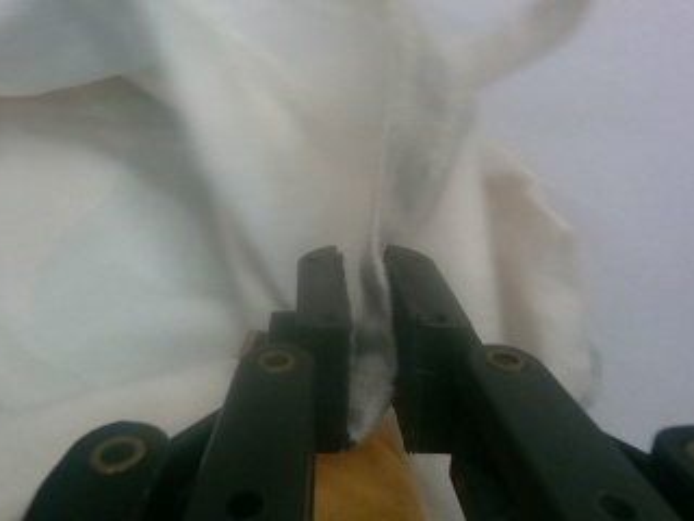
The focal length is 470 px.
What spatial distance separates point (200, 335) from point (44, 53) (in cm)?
13.3

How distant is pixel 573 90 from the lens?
247 mm

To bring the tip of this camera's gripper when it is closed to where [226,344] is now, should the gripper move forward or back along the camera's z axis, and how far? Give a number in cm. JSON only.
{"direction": "forward", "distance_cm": 4.5}

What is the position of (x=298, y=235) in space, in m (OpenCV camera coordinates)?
(-0.017, -0.008, 0.158)

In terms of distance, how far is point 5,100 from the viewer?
20.2cm

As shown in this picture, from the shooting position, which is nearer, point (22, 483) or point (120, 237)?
point (22, 483)

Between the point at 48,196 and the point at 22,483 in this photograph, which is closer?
the point at 22,483

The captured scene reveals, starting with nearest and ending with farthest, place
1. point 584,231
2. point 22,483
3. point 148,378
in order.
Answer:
point 22,483
point 148,378
point 584,231

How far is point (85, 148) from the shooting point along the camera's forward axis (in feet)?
0.655

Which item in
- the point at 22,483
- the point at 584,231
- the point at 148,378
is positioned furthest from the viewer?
the point at 584,231

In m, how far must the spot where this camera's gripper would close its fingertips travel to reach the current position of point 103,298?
0.108

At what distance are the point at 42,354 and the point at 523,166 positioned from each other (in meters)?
0.215

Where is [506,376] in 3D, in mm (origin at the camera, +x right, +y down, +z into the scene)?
(22, 16, 67)

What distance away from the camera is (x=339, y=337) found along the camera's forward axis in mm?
79

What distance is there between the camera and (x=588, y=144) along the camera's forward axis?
0.232 metres

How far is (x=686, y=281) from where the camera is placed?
20.2 cm

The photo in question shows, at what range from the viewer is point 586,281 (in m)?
0.200

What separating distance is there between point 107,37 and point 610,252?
0.227 meters

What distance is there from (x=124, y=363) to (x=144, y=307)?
2.1 cm

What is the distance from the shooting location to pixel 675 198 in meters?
0.219

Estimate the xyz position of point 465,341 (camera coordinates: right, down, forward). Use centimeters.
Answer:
(1.9, 1.3, 7.7)

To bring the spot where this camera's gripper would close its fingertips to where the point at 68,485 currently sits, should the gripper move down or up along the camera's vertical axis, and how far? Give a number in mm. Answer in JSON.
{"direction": "down", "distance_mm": 18}

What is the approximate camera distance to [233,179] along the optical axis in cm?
16.4

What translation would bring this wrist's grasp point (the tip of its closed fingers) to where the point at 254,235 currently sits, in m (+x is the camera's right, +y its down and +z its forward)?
(-0.033, -0.015, 0.042)

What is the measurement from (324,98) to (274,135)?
0.025m

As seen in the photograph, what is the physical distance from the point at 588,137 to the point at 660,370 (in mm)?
112
